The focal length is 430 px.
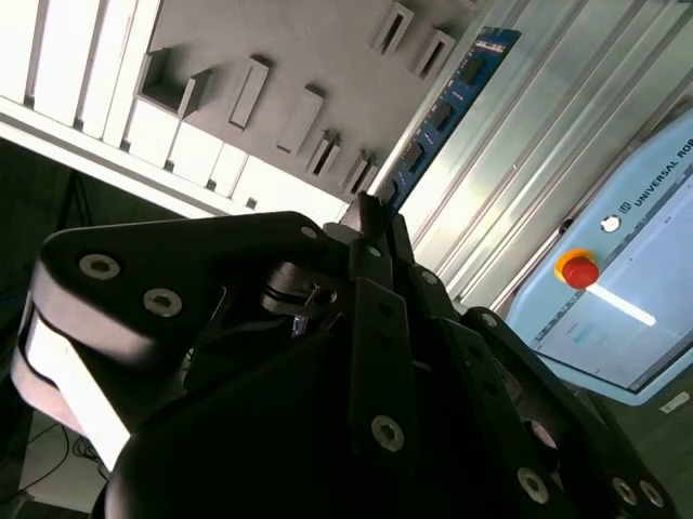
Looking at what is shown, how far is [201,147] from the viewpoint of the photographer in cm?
37.5

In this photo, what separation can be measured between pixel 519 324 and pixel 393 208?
33.1 centimetres

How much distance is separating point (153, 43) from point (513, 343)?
0.342 metres

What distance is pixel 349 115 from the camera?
35.5 centimetres

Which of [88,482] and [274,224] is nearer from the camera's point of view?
[274,224]

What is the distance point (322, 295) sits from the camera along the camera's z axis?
0.379ft

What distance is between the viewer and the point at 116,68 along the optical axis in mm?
342

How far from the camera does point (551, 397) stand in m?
0.104

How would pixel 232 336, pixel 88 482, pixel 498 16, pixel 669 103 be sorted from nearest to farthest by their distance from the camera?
pixel 232 336, pixel 498 16, pixel 669 103, pixel 88 482

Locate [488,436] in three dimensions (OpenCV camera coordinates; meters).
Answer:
(0.025, 0.031, 0.074)

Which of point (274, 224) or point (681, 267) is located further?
point (681, 267)

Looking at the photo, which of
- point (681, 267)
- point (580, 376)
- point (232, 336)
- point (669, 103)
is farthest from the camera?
point (580, 376)

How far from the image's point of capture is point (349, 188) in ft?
1.198

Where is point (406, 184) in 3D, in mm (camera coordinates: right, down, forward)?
(23, -26, 159)

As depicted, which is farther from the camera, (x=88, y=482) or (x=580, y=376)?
(x=88, y=482)

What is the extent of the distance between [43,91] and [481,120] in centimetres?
36.6

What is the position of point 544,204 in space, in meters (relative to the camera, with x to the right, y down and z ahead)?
(0.189, -0.049, 0.406)

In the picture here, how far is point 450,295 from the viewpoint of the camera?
45.8 centimetres

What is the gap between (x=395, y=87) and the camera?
34.4 centimetres

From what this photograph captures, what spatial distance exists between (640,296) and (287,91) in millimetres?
392

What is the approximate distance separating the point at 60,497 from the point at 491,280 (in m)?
2.089

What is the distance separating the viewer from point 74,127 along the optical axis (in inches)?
14.42

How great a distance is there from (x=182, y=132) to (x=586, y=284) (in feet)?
1.259
